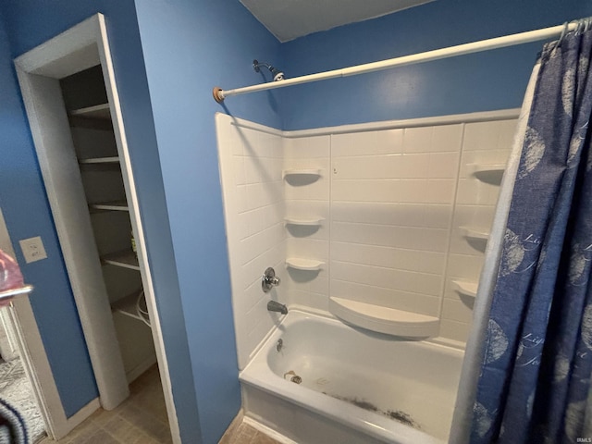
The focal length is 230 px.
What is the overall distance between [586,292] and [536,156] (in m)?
0.37

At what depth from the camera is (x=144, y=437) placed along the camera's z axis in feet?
4.21

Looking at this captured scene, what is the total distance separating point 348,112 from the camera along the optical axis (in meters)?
1.43

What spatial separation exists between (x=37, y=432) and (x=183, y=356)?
1.15 meters

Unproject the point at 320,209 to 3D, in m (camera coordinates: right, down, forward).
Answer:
(0.18, -0.09, 1.63)

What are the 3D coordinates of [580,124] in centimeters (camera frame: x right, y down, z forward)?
(70, -24, 55)

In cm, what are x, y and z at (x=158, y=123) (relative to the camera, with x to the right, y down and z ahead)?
(-48, -34, 79)

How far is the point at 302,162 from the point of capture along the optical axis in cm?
162

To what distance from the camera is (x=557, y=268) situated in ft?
1.96

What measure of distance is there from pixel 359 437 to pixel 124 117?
165cm

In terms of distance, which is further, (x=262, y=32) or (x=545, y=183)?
(x=262, y=32)

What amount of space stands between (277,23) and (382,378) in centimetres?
237

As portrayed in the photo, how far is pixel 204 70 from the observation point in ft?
3.14

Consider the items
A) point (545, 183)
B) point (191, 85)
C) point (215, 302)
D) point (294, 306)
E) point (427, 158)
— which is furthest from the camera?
point (294, 306)

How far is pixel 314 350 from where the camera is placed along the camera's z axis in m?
1.78

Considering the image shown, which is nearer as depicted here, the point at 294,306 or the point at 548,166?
the point at 548,166

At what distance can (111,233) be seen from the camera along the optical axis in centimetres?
154

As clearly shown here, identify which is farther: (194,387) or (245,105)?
(245,105)

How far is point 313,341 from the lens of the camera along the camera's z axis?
1.78 meters

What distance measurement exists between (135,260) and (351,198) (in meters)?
1.42

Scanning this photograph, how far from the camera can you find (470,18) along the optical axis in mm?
1119

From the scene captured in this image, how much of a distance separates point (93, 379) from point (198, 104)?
1.75 m

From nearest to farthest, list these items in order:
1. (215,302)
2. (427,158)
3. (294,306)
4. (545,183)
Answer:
(545,183), (215,302), (427,158), (294,306)
